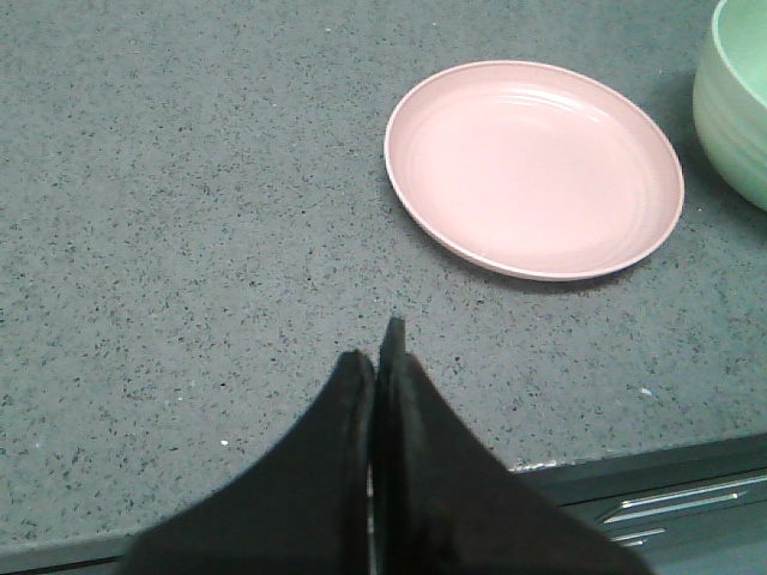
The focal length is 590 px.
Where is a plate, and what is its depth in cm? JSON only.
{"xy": [533, 170], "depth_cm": 41.5}
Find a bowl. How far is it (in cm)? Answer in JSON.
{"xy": [731, 78], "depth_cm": 34.3}
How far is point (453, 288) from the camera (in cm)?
35.8
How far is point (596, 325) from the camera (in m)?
0.35
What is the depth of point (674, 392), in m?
0.33
